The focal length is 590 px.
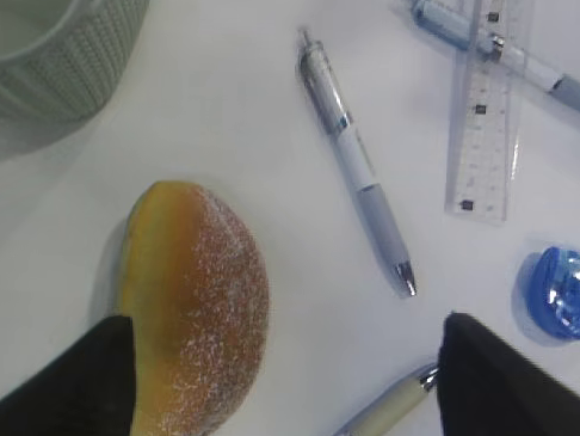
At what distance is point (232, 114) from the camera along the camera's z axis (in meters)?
0.303

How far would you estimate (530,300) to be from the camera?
27.7 centimetres

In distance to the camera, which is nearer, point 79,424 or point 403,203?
point 79,424

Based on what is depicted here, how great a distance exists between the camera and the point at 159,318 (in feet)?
0.721

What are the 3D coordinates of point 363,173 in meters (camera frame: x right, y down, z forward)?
(0.036, -0.021, 0.285)

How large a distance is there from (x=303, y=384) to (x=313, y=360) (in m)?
0.011

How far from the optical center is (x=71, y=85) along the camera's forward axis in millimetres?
248

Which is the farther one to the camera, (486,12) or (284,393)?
(486,12)

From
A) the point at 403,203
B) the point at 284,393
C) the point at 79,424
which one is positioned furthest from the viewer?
the point at 403,203

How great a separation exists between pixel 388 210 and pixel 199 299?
107 millimetres

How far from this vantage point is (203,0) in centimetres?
31.8

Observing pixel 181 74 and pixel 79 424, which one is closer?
pixel 79 424

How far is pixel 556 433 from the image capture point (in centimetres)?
7.8

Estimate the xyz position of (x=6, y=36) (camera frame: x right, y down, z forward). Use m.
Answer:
(-0.150, -0.096, 0.306)

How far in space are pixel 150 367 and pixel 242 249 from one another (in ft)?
0.190

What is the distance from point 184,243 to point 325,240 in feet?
0.275

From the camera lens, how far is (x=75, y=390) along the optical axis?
0.293 ft

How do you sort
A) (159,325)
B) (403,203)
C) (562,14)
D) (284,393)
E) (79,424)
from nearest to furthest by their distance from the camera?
(79,424)
(159,325)
(284,393)
(403,203)
(562,14)

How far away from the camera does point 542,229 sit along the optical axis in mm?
290

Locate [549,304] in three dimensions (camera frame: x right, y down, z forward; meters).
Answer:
(0.115, 0.038, 0.267)

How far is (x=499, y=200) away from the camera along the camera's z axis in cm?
29.3

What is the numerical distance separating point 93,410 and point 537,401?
68 mm

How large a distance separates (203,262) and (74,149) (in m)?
0.118
